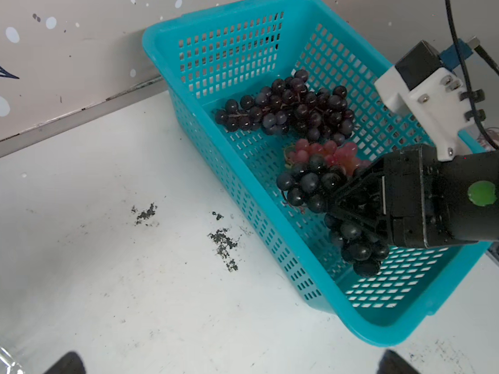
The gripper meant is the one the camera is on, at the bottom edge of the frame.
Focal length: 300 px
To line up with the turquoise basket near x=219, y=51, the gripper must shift left.
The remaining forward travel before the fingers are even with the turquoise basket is 13.9 inches.
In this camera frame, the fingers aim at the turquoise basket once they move up.
